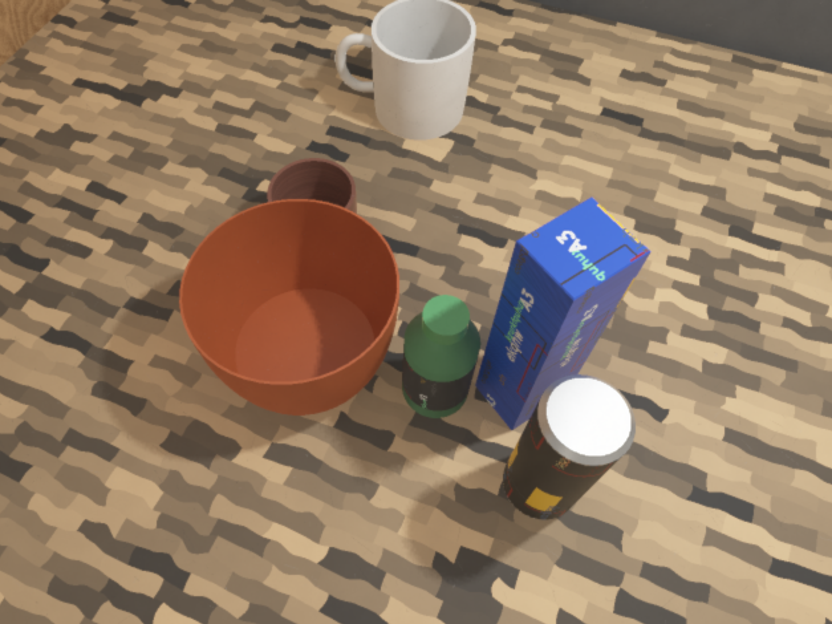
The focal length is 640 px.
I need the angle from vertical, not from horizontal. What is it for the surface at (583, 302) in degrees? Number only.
1
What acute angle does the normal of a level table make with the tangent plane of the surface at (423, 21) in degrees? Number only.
0
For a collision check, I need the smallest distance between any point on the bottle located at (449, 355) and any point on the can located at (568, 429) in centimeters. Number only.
5.2
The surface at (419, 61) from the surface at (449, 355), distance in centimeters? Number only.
28.6
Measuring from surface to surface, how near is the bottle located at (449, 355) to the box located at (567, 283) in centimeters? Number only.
0.5
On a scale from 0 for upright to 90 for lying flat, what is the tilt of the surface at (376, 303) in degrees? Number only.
16
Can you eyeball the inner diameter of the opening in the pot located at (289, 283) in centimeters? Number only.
14.7
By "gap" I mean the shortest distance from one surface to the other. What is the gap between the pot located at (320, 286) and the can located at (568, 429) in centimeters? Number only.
10.6
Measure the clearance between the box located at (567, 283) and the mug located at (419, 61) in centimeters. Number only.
24.6
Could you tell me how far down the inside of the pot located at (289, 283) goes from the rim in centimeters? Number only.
9.5
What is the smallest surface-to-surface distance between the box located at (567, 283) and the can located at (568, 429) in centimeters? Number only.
1.6
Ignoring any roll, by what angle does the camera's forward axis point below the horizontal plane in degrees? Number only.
59
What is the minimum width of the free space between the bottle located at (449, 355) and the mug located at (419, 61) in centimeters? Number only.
24.0
